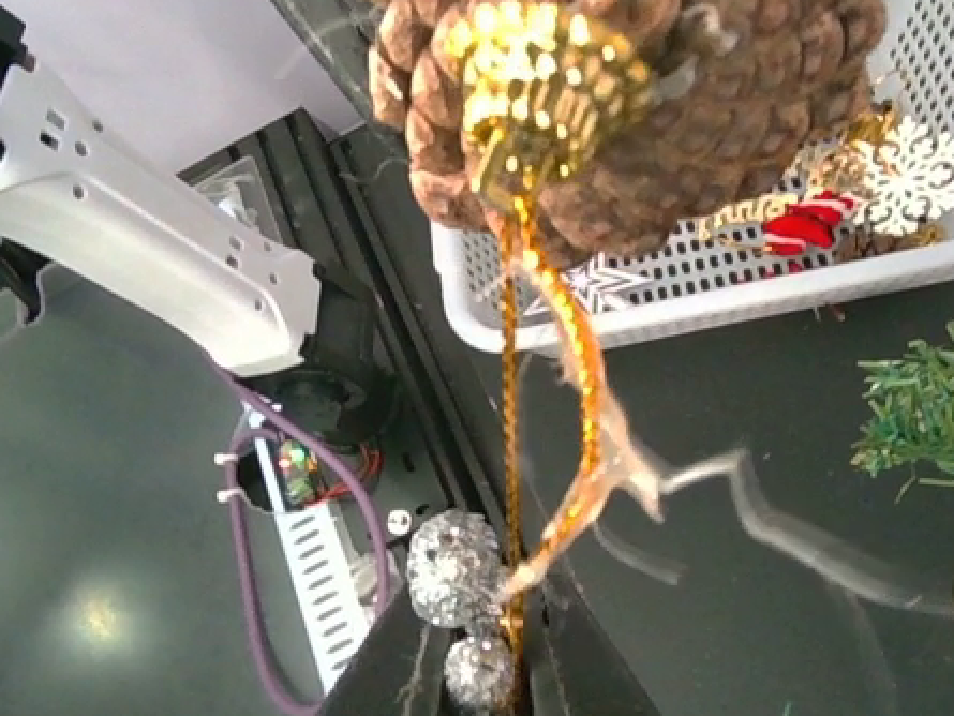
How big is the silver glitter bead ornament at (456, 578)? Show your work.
Physical span ≈ 1.0 cm
Edge pixels: (456, 511), (456, 627)
Span in the image = 627 - 511 = 116 px
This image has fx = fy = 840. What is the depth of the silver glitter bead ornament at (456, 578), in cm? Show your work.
Distance from the camera = focal length × physical span / span in the image = 840 × 1.0 / 116 = 7.2 cm
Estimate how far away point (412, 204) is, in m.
0.689
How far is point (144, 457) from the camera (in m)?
0.639
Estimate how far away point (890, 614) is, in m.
0.451
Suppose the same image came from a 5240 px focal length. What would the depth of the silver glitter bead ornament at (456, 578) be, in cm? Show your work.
Distance from the camera = focal length × physical span / span in the image = 5240 × 1.0 / 116 = 45.2 cm
